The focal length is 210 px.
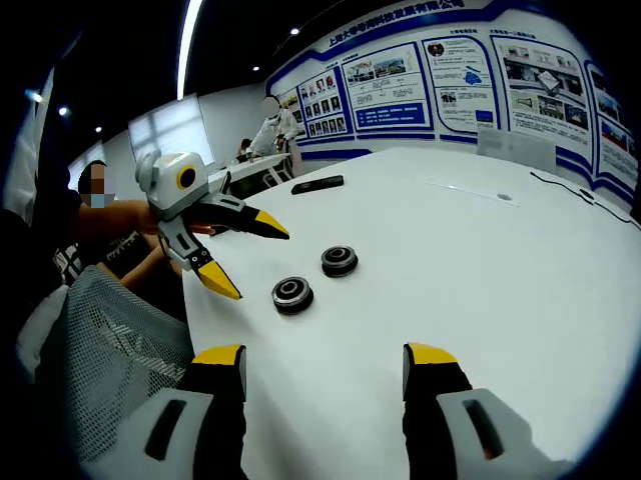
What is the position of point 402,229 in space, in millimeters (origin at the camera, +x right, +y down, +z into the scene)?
(120, -29, 314)

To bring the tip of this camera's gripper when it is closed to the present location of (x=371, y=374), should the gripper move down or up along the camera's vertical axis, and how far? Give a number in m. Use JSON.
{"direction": "down", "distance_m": 0.036}

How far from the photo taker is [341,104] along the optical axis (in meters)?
2.359

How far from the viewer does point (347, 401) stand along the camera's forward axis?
0.407 ft

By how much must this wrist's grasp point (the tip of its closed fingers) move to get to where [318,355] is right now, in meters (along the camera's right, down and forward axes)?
(-0.009, 0.030, 0.039)

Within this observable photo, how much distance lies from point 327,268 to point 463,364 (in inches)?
7.10

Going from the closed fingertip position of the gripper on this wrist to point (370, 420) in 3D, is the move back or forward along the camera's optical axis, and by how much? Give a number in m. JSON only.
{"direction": "back", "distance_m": 0.018}

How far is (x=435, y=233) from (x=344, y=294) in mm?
172

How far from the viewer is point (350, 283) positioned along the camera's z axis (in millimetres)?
236

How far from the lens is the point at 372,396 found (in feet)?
0.405

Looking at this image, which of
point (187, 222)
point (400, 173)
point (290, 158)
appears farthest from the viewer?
point (290, 158)

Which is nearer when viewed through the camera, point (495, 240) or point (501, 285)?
point (501, 285)

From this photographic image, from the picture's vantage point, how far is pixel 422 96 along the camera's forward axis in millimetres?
1570

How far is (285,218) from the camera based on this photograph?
0.448 m

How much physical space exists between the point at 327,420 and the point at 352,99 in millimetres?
2913

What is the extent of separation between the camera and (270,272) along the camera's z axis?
0.935 ft

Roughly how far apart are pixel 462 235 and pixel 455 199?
0.504 ft

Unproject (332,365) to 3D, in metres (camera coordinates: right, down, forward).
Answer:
(0.006, 0.096, 0.154)

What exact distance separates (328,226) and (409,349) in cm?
28.9

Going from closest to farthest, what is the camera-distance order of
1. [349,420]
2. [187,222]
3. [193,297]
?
[349,420], [187,222], [193,297]

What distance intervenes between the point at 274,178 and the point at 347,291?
78.27 inches

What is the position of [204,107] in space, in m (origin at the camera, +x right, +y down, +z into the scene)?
(-2.260, -2.652, 2.864)

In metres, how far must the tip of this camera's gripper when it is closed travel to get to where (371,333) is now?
0.062

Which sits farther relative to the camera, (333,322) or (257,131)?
(257,131)

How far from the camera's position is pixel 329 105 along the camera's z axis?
2.508 meters

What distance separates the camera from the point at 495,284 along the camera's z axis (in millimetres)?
175
